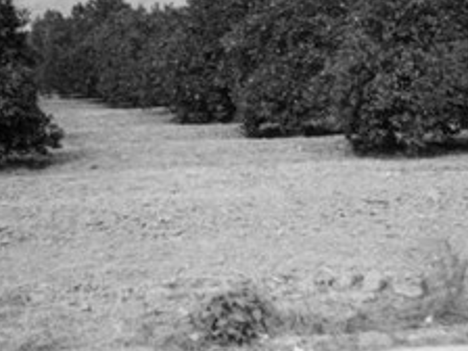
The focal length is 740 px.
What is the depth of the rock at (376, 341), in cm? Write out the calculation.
Edge pixels: (358, 341), (394, 341)
Real span ≈ 28.5 cm
Apparent span = 394 − 358 = 36 px
Distance = focal length × real span ÷ apparent span = 740 × 28.5 ÷ 36 = 585.8 cm
